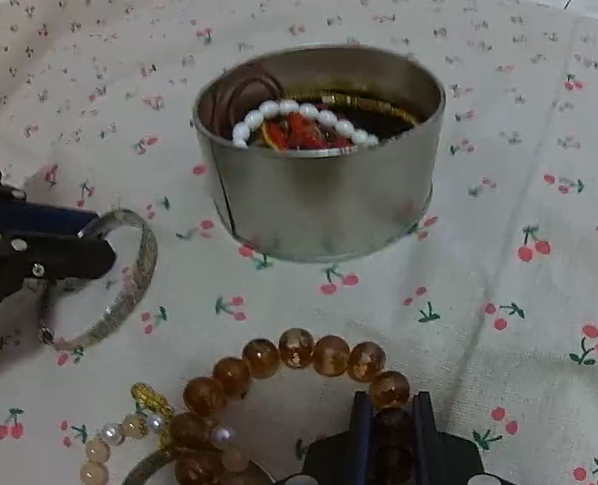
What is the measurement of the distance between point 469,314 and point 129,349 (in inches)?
4.65

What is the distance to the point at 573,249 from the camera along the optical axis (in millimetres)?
130

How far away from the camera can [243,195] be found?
0.148 meters

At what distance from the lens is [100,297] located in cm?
15.6

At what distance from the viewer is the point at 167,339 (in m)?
0.140

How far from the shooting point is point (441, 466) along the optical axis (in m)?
0.076

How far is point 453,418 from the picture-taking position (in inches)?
4.01

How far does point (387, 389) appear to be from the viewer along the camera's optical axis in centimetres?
11.1

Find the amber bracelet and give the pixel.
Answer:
[296,349]

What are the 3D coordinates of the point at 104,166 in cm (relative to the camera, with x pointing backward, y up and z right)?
(-21.1, 4.4, -10.9)

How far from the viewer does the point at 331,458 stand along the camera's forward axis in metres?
0.085

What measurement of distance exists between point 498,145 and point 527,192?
36mm

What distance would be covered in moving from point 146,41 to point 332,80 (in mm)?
217

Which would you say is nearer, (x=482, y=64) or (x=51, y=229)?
(x=51, y=229)

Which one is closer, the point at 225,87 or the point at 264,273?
the point at 264,273

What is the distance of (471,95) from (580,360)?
16.5 centimetres

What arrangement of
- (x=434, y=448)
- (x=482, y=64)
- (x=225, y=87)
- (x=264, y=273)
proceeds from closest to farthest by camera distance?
(x=434, y=448), (x=264, y=273), (x=225, y=87), (x=482, y=64)

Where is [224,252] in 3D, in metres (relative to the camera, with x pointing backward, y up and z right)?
(-0.163, -0.004, -0.030)
